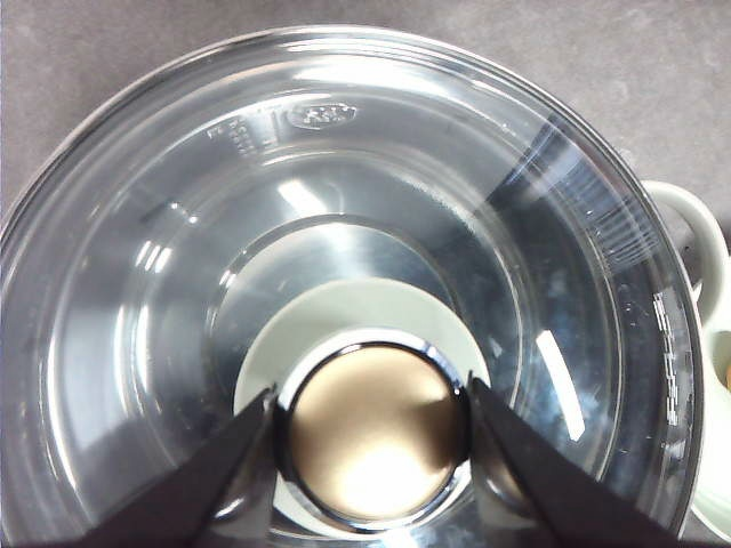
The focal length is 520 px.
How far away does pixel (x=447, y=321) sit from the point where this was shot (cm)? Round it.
15 cm.
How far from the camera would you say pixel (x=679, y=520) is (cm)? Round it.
18 cm.
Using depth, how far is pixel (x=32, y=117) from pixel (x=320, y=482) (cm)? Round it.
29 cm.
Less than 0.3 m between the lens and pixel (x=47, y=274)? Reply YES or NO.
YES.
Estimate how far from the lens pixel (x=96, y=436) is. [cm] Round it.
19 cm.
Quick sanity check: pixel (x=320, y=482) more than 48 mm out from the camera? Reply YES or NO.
YES.
